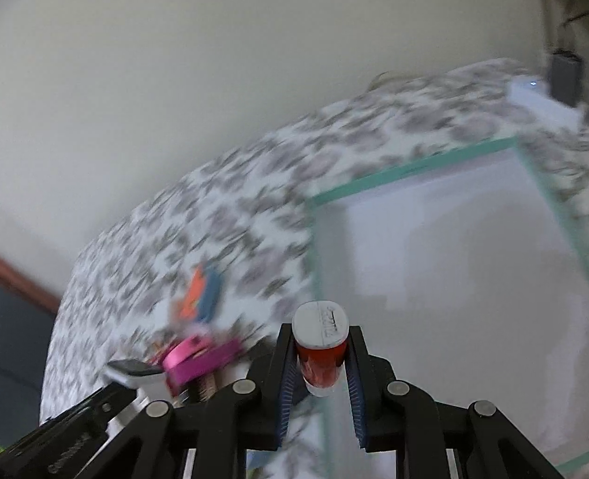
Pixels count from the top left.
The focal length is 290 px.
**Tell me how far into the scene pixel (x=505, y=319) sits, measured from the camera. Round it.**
0.17 m

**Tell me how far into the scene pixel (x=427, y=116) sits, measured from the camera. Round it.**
0.34 m

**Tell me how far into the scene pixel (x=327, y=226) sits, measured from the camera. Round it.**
0.31 m

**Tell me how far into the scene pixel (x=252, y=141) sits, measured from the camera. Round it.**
0.52 m

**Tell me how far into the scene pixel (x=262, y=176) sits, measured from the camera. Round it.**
0.43 m

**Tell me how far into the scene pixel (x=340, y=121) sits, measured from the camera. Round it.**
0.42 m

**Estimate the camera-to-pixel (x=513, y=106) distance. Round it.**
0.28 m

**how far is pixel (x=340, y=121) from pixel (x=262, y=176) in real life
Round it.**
0.15 m

